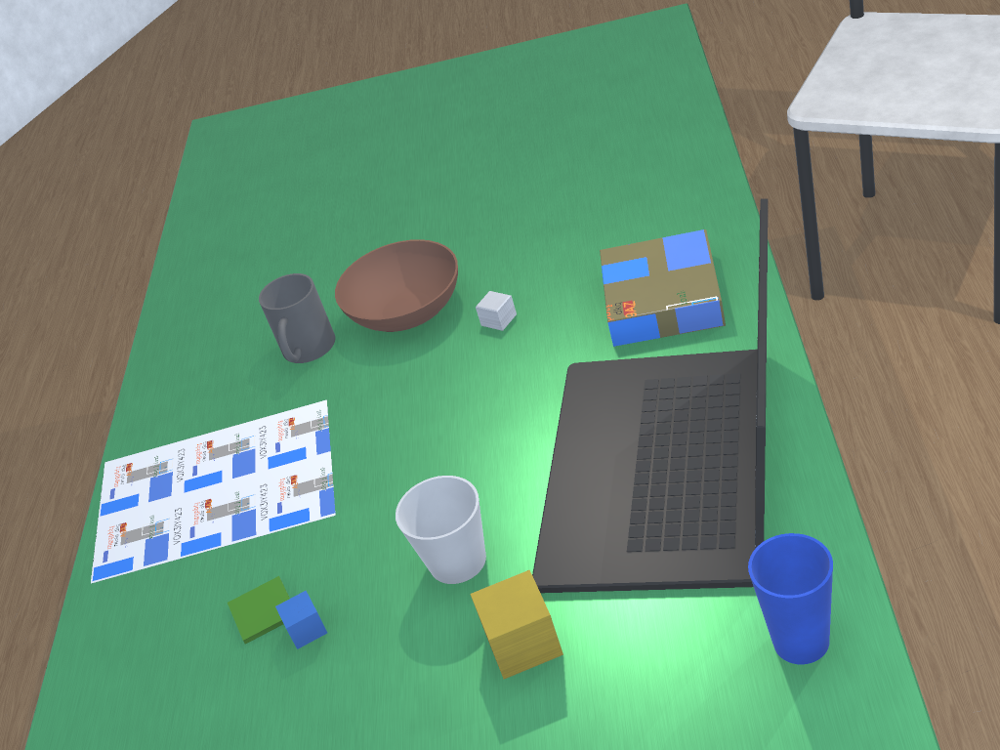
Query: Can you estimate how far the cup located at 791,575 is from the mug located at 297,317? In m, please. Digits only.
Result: 0.76
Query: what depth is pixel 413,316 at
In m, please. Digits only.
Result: 1.73
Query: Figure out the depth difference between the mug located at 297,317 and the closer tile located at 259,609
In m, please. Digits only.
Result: 0.28
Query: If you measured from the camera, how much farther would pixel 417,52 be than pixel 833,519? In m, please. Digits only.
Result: 2.84
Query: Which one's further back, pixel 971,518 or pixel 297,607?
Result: pixel 971,518
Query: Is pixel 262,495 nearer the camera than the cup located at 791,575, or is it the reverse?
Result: cup located at 791,575
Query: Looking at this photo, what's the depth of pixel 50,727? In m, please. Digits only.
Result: 1.41
